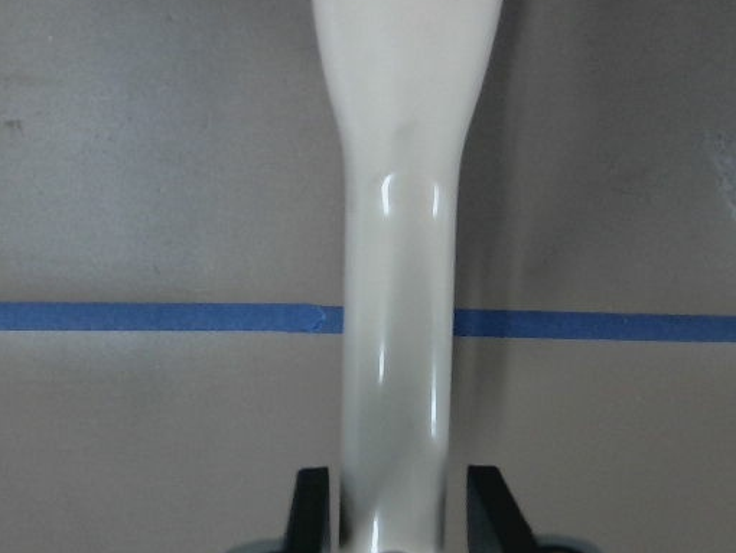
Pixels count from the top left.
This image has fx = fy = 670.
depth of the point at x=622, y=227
Roughly 0.207m.
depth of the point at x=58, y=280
Roughly 0.201m.
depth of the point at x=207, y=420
Roughly 0.225m.
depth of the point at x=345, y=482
Roughly 0.147m.
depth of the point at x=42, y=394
Roughly 0.216m.
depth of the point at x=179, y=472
Roughly 0.233m.
